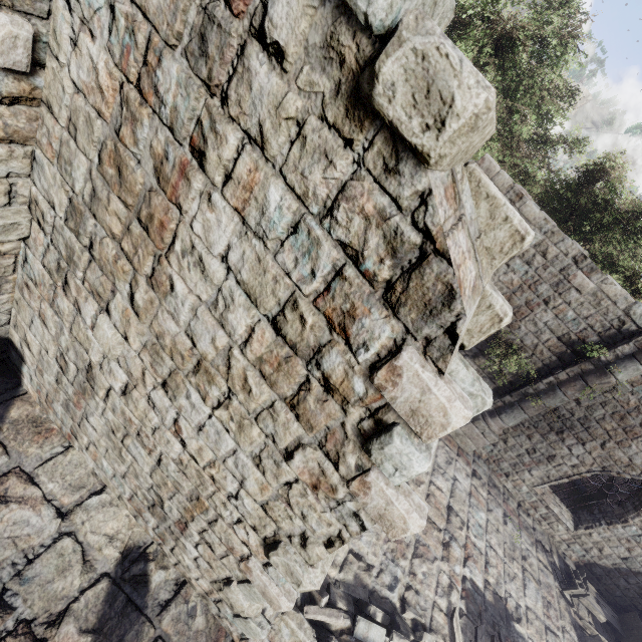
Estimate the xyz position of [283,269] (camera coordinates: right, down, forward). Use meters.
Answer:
(-0.26, -0.35, 2.20)

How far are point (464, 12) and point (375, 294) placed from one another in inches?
561

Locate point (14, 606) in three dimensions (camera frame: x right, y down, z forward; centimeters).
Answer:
(-379, 353, 397)

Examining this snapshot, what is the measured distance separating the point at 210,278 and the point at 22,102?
227cm

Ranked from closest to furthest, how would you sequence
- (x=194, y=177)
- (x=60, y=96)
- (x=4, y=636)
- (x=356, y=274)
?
(x=356, y=274) → (x=194, y=177) → (x=60, y=96) → (x=4, y=636)

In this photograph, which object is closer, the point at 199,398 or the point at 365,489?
the point at 365,489

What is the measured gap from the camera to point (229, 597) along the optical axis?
434cm

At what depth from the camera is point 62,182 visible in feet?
9.99

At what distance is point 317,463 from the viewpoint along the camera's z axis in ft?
8.67

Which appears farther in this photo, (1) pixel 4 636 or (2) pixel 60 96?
(1) pixel 4 636

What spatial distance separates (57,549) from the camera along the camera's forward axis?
14.6 ft

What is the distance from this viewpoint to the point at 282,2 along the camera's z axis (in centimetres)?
165

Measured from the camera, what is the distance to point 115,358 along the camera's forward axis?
3562 millimetres

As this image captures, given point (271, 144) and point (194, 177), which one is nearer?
point (271, 144)

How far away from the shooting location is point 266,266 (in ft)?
7.41

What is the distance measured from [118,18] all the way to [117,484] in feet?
18.3

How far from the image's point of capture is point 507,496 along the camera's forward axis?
12.2 metres

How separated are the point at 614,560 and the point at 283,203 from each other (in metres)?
17.1

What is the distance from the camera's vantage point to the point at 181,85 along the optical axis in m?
2.12

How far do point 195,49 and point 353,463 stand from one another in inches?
118

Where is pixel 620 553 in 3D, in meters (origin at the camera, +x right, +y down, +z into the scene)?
(10.57, 8.20, 11.34)

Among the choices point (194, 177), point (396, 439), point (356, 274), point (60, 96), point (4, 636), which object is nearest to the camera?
point (356, 274)

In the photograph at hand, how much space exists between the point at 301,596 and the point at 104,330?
5.95 metres
